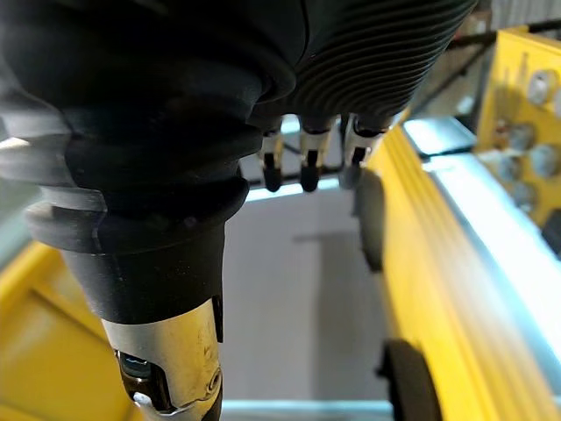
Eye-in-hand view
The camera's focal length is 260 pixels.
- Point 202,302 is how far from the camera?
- ~7.9 centimetres
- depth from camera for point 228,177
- ~6.9 centimetres
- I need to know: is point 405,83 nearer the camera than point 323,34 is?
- Nope
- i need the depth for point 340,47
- ~7.1 centimetres
